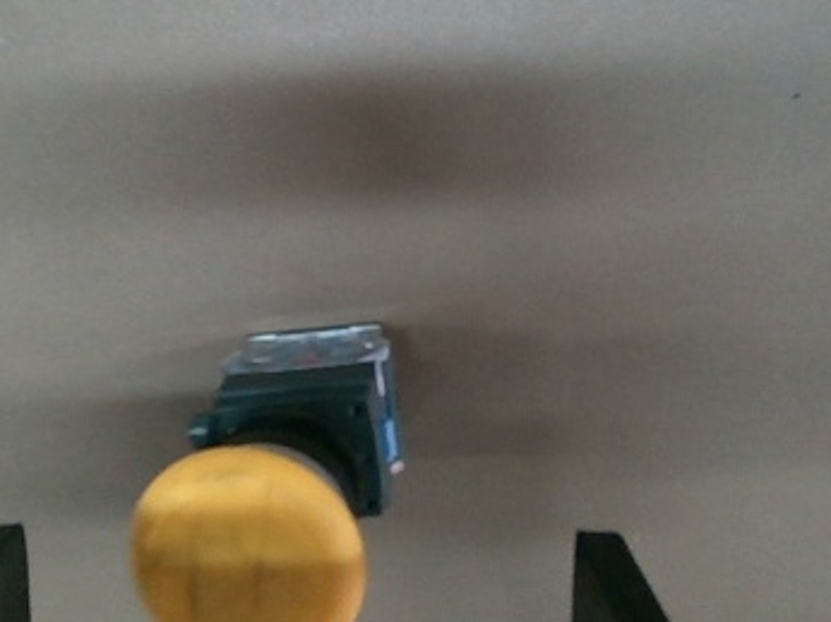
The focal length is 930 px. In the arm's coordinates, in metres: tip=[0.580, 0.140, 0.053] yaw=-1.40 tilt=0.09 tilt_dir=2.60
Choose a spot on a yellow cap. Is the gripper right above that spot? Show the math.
Yellow cap: pixel (248, 558)
Going straight down, the gripper lands at: (309, 555)
Offset right in the image ≈ -0.007 m
Offset up in the image ≈ 0.012 m
Image right, in the arm's axes = (cos(yaw), sin(yaw)) = (cos(-1.40), sin(-1.40)) = (0.170, -0.985)
Image up, in the arm's axes = (-sin(yaw), cos(yaw)) = (0.985, 0.170)
Move = offset right * image right + offset up * image up = -0.007 * (0.170, -0.985) + 0.012 * (0.985, 0.170) = (0.011, 0.009) m
New position = tip + move = (0.580, 0.140) + (0.011, 0.009) = (0.591, 0.149) m
Length of the move = sqrt(0.011^2 + 0.009^2) = 0.014 m
Lined up (within 0.02 m)? 0.014 < 0.02, so yes
